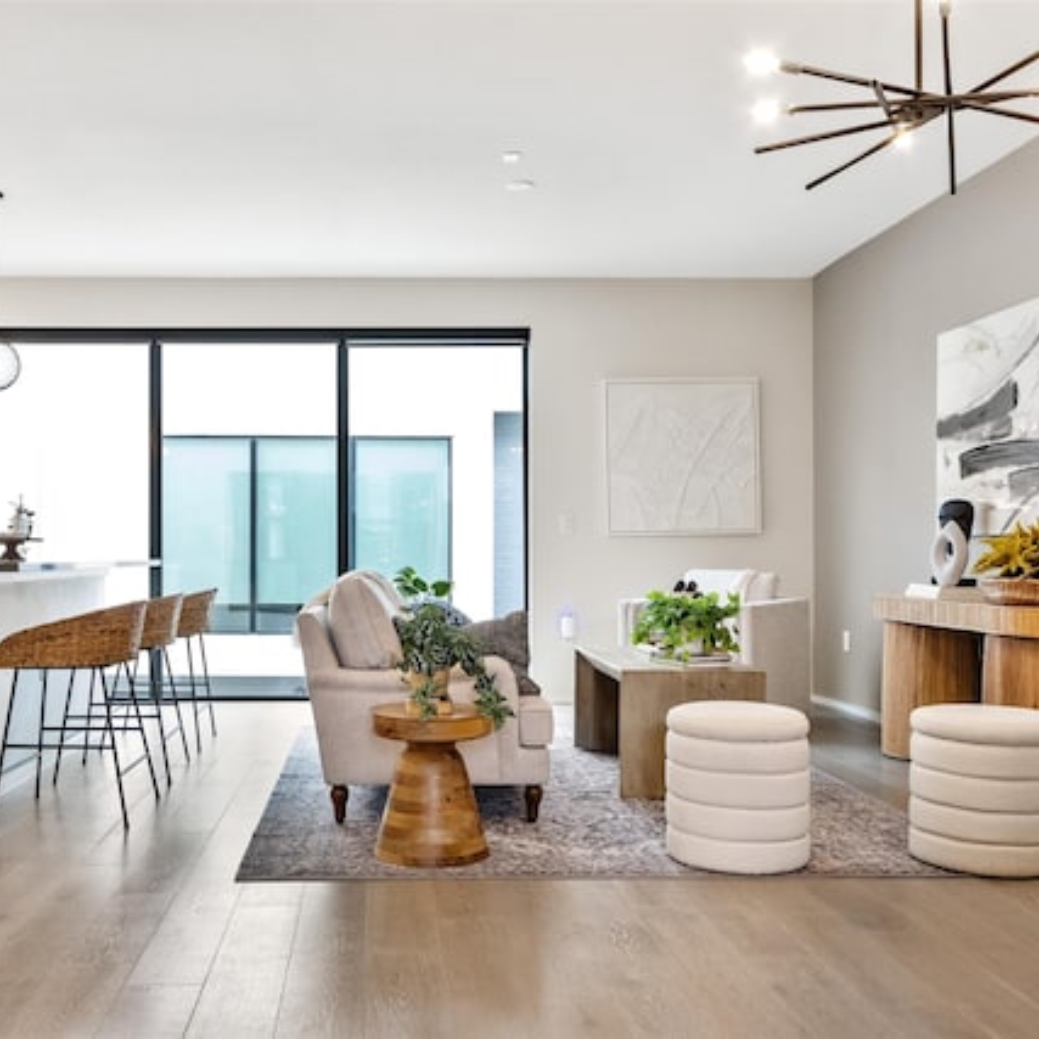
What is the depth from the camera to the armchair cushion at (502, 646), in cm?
419.1
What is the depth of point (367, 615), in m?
4.043
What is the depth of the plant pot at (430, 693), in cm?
356.4
